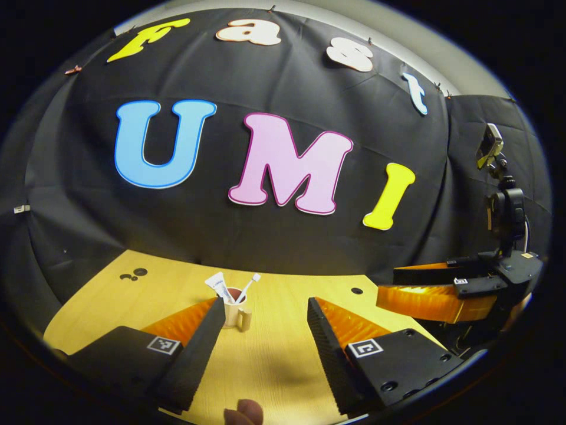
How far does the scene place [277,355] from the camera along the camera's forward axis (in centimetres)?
33.1

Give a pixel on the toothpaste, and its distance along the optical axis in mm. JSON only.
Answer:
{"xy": [218, 284], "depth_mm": 384}

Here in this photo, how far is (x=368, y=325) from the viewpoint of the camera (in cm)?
8.8

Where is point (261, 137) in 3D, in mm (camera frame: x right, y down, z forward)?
(-58, -240, 492)

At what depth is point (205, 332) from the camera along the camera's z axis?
0.083 metres

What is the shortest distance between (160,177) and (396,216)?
87.6 centimetres

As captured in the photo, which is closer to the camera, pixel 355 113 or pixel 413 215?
pixel 355 113

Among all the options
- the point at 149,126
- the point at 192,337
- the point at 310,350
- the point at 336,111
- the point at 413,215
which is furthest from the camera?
the point at 413,215

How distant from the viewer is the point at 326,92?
1.580ft

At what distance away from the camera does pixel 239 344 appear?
1.130 ft

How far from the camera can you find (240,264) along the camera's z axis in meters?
0.670

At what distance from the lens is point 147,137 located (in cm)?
40.8

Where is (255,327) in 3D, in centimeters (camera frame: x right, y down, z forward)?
(-6.8, 35.4, 41.8)

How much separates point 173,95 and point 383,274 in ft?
4.039

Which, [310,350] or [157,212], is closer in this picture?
[310,350]

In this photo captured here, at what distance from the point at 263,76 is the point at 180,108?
0.269 metres

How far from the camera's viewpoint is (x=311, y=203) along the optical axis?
1.975 feet

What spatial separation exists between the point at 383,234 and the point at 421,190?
287 mm
